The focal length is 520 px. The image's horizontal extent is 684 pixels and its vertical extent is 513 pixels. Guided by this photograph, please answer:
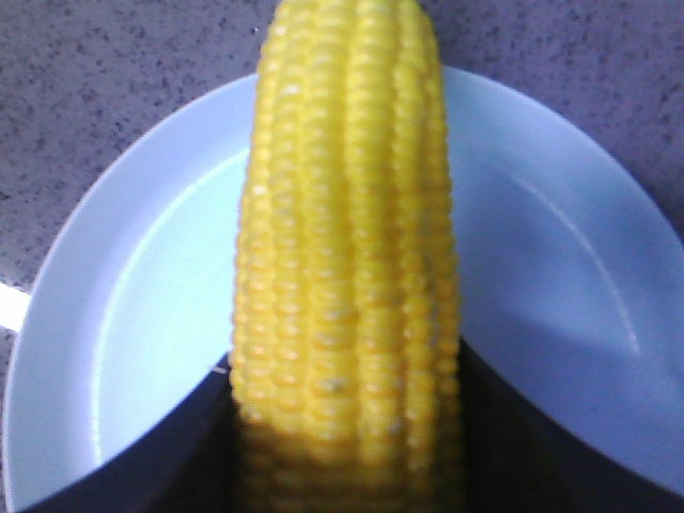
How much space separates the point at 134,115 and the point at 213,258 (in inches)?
2.58

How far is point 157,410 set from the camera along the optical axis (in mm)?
162

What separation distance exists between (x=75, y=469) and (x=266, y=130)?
124mm

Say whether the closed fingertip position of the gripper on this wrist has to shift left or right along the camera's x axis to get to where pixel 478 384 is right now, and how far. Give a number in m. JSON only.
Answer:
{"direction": "right", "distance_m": 0.022}

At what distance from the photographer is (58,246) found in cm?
16.3

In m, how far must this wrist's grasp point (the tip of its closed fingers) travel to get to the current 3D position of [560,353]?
0.058

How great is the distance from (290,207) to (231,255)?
3.02 inches

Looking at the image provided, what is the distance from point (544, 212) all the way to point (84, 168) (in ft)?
0.514

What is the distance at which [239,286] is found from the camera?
9.9 cm

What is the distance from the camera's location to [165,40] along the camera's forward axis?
195 millimetres

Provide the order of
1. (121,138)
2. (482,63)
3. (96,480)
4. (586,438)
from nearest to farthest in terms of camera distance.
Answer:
(96,480) < (586,438) < (482,63) < (121,138)

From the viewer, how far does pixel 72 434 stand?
161 mm

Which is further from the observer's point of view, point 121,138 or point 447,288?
point 121,138

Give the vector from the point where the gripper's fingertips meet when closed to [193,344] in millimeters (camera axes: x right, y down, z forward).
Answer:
(-48, -1, 47)

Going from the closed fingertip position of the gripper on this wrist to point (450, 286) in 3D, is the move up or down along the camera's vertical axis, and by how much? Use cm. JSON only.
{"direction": "up", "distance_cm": 2.4}

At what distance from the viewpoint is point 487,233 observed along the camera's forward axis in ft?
0.487

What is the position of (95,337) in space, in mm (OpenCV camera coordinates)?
(-77, 30, 168)

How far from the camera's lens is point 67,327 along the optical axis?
16.6cm

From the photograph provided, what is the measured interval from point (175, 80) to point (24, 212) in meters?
0.074

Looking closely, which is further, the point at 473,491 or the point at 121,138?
the point at 121,138

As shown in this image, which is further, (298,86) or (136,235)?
(136,235)

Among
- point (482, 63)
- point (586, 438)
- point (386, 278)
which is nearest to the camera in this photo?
point (386, 278)

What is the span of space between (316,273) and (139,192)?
0.327 ft

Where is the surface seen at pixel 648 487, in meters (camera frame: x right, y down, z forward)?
(0.038, 0.030, 0.064)

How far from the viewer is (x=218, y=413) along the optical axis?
0.290 feet

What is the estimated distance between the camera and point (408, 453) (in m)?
0.087

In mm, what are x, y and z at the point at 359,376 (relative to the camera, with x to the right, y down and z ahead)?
(3, 22, 87)
